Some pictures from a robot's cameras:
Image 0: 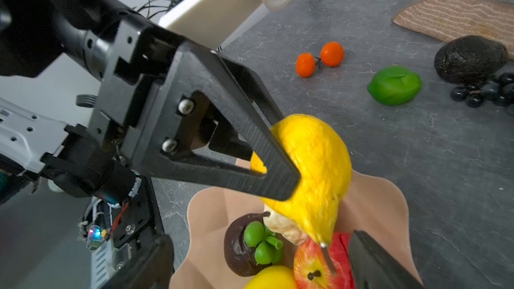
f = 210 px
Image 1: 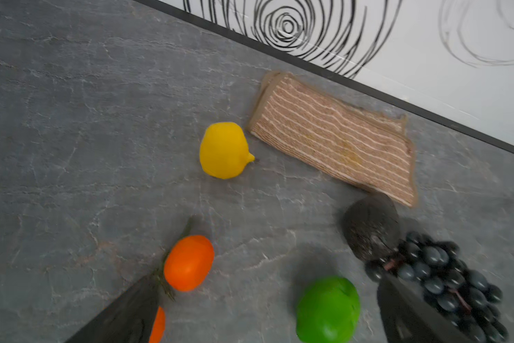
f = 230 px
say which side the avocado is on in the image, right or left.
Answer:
right
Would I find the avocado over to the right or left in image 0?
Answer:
right
